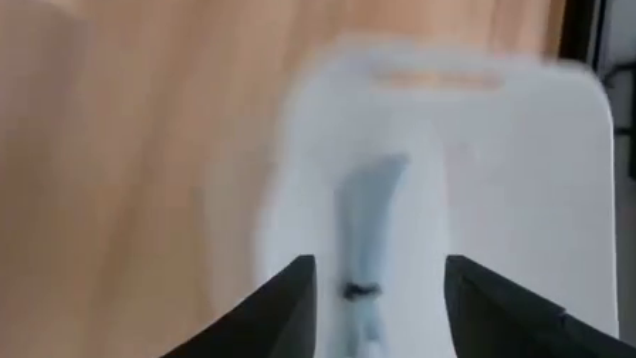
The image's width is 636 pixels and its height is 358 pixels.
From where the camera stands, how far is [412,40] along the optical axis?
0.23 meters

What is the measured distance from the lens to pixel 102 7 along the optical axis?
157 millimetres

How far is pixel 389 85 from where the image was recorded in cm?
22.1

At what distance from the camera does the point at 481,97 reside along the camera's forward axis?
253 mm

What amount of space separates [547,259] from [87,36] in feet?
0.64

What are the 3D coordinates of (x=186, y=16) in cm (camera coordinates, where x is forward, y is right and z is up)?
(17.1, -4.8, 5.9)

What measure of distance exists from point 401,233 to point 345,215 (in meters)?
0.03

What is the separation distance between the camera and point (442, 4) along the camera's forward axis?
0.24 metres

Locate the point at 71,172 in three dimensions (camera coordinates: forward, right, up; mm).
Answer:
(151, -79, 2)

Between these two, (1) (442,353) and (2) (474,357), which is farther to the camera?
(1) (442,353)

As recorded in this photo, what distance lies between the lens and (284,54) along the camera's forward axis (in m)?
0.19

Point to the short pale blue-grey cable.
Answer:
(368,255)

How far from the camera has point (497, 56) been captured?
0.26 m

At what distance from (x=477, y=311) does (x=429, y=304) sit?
0.15 metres

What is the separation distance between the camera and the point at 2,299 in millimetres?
141

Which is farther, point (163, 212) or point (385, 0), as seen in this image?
point (385, 0)

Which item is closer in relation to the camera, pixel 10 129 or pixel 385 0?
pixel 10 129

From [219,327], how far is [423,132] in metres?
0.18
